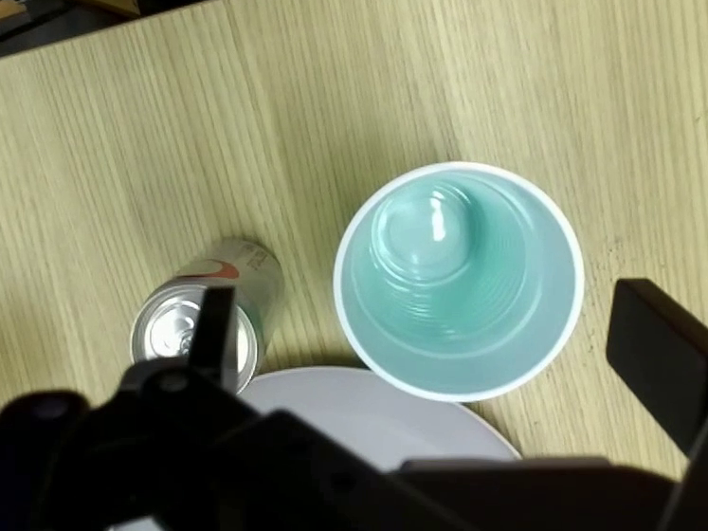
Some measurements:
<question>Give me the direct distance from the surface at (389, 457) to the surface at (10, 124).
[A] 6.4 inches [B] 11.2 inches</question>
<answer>B</answer>
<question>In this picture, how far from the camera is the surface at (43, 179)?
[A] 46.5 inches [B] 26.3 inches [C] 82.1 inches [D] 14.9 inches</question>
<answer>D</answer>
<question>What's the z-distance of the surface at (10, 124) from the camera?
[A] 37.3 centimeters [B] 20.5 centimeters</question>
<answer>A</answer>
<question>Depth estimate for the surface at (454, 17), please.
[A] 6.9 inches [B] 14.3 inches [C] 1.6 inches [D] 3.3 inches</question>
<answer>B</answer>
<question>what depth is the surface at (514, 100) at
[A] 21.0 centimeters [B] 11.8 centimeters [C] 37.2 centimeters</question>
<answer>C</answer>
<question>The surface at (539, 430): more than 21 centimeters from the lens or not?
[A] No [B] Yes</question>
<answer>B</answer>
